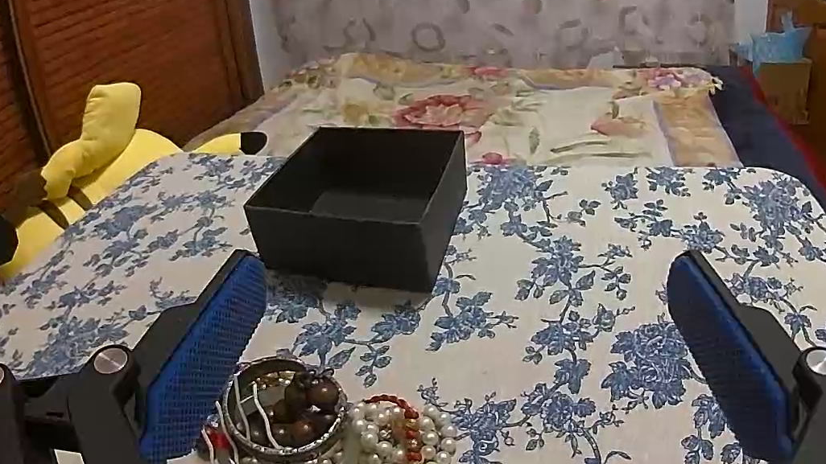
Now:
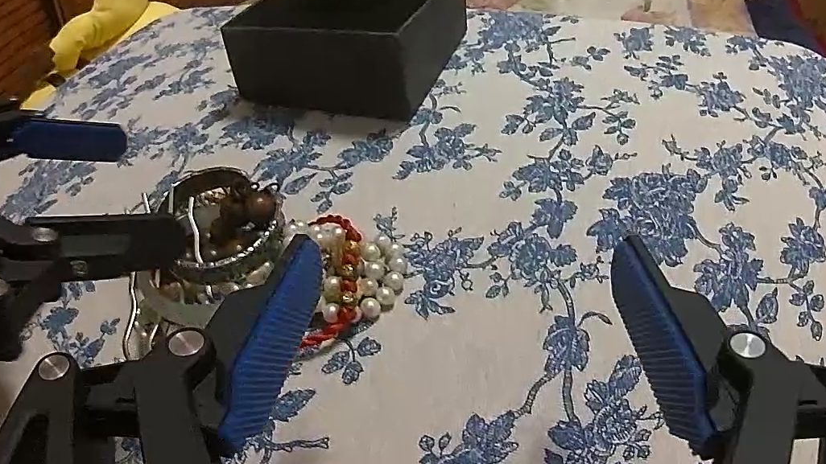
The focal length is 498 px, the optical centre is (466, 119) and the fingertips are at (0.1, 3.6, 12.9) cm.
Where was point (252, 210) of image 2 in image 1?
[316, 397]
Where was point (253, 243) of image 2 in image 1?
[325, 429]
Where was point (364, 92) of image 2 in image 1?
[389, 270]
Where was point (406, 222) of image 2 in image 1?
[447, 390]
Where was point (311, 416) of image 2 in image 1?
out of view
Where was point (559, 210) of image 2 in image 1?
[576, 368]
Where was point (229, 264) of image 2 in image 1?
[309, 450]
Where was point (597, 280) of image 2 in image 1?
[615, 425]
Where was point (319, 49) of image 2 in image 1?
[343, 233]
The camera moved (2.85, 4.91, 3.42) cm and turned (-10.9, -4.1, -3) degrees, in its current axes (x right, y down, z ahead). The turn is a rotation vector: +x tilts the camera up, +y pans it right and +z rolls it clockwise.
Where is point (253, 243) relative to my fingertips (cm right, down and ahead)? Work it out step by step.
Same point in image 1: (325, 429)
Lens distortion: too large to triangulate
Depth by eye ~ 18.4 cm
Right of the camera ~ -8.6 cm
Down from the camera ~ 5.0 cm
From the fingertips = (right, down, depth) - fingertips = (-8.6, 5.0, 18.4) - (0.1, 3.6, 12.9) = (-8.7, 1.4, 5.5) cm
Is that point where the fingertips would close? no
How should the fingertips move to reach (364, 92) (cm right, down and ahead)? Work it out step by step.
Same point in image 1: (389, 270)
Lens distortion: too large to triangulate
Depth by eye ~ 28.3 cm
Right of the camera = (x - centre x) * depth / focal length = (364 - 466) * 28.3 / 498 = -5.8 cm
Down from the camera = (y - centre y) * depth / focal length = (92 - 119) * 28.3 / 498 = -1.5 cm
From the fingertips = (right, down, depth) - fingertips = (-5.8, -1.5, 28.3) - (0.1, 3.6, 12.9) = (-5.9, -5.1, 15.4) cm
Is that point where the fingertips would close? no
